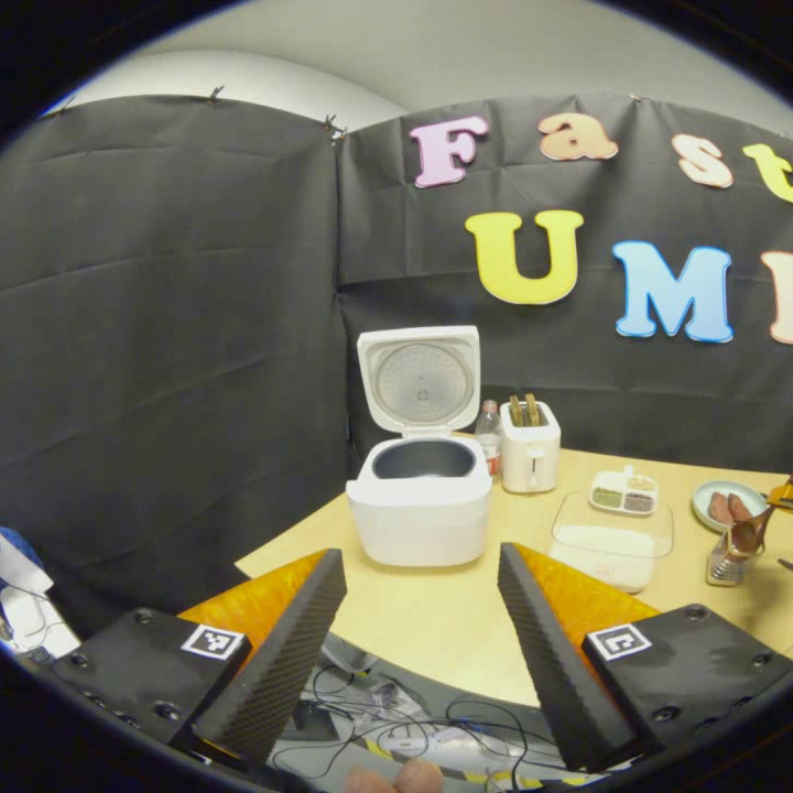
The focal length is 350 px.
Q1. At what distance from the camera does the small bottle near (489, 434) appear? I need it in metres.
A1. Its depth is about 0.847 metres.

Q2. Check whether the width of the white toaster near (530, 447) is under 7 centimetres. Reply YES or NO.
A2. NO

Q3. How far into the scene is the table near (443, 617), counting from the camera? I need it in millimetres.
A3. 474 millimetres.

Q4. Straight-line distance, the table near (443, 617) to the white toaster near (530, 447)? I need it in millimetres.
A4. Roughly 466 millimetres.

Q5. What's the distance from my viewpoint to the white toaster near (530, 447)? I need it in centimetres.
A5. Looks like 77.9 centimetres.

